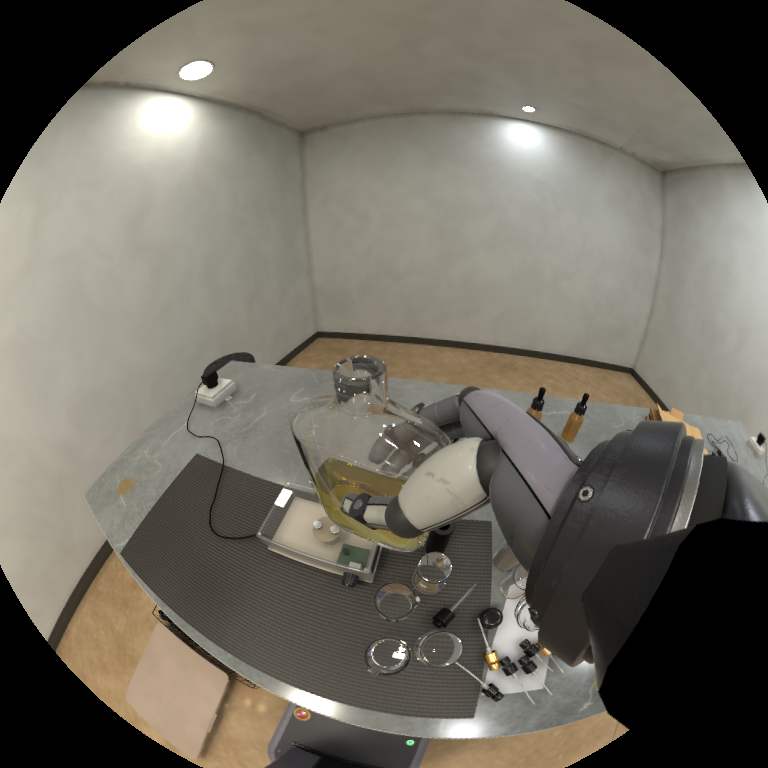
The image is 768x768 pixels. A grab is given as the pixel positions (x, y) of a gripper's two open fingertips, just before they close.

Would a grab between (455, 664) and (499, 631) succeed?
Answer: No

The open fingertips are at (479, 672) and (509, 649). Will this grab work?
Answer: Yes

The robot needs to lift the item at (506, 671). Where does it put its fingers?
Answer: [[482, 676], [510, 648]]

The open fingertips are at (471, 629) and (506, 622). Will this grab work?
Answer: Yes

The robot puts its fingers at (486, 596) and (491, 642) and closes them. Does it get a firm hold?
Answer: No

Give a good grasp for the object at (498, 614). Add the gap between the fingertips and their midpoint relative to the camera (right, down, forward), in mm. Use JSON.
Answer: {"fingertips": [[482, 602], [493, 636]], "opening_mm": 49, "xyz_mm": [121, 273, 189]}

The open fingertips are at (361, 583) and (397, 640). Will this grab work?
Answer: No

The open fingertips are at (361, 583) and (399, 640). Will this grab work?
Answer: No

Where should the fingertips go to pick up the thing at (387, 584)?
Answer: [[365, 602], [427, 603]]

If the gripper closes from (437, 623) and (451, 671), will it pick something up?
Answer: Yes

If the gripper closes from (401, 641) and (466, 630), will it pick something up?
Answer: No

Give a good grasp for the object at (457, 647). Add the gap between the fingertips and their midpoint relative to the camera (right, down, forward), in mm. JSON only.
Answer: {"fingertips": [[432, 673], [443, 623]], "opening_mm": 62, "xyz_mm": [55, 269, 155]}

